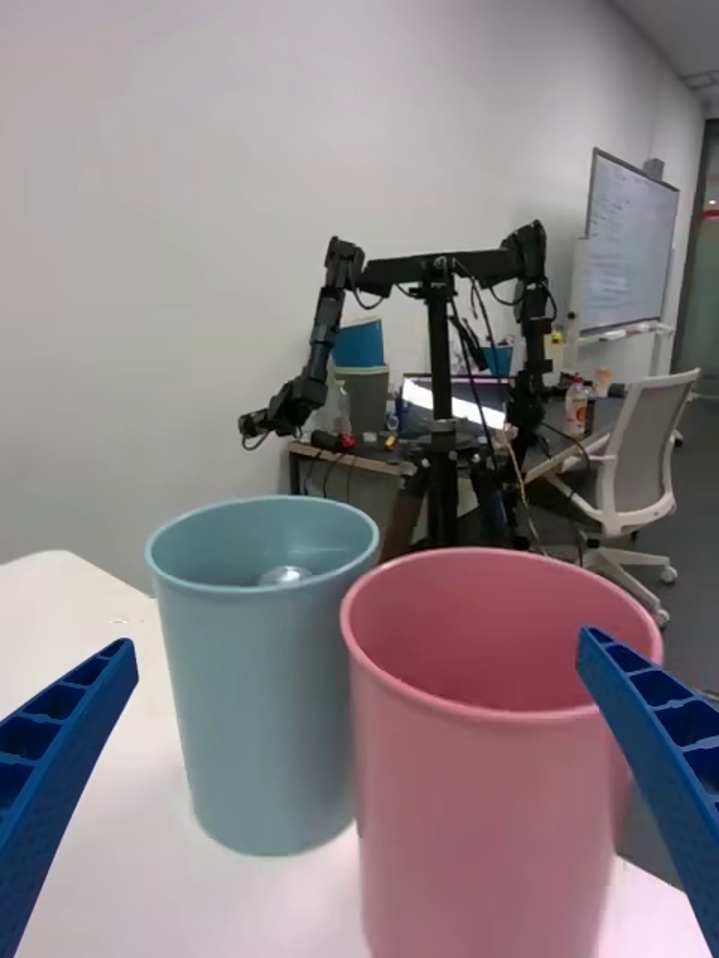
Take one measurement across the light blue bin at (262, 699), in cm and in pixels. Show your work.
Physical span ≈ 26.5 cm
Edge pixels: (234, 847), (266, 497)
Span in the image = √((266 - 234)² + (847 - 497)²) = 351 px
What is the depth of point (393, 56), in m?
2.074
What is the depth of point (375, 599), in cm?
35.9
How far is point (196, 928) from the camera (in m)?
0.374
